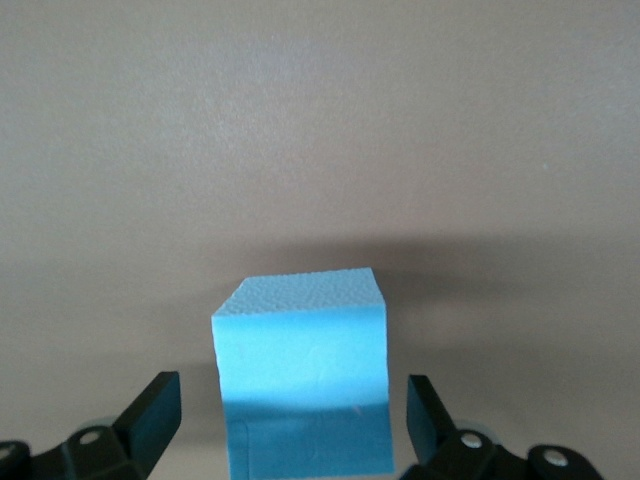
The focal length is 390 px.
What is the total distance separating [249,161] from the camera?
174mm

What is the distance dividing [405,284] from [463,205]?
0.044 meters

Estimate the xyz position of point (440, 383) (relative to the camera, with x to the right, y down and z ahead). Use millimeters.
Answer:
(57, 68, 185)

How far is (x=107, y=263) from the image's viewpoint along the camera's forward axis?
0.593 feet

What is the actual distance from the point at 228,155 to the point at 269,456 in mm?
122

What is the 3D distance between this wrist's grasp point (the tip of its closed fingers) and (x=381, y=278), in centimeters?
5.9

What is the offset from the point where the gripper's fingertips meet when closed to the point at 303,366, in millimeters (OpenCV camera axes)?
(5, -19, -36)

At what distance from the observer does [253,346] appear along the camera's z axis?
12.7cm

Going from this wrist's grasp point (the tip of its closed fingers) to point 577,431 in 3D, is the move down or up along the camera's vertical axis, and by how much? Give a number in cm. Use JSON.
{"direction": "down", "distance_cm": 3.3}

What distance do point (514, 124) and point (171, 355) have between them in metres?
0.191

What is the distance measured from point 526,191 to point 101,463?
0.184 meters

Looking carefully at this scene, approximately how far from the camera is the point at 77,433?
0.353ft

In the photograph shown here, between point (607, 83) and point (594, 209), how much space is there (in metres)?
0.055

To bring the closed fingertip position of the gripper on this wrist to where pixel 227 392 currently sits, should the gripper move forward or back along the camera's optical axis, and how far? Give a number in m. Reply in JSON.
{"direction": "back", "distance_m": 0.035}

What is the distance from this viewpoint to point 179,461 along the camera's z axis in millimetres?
195

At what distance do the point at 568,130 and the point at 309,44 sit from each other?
0.120 meters

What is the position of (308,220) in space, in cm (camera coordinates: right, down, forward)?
(-0.6, -1.0, 17.7)

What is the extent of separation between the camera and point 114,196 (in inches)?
6.95

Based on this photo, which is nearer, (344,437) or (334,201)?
(344,437)

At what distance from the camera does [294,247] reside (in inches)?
7.02

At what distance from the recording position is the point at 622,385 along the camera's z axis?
0.184m

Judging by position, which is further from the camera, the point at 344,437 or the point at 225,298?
the point at 225,298

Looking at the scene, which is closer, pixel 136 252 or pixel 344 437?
pixel 344 437

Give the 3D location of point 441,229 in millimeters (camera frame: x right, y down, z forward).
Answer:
(54, -6, 176)

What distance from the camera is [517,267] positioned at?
178mm
